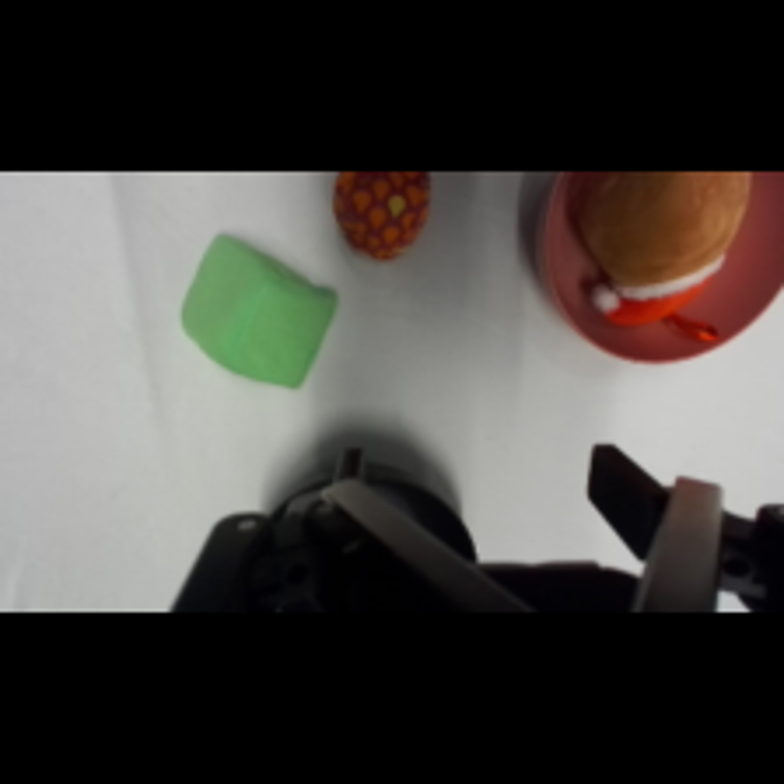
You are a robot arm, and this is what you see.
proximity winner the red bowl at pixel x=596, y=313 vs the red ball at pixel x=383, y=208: the red ball
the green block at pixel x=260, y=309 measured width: 101 millimeters
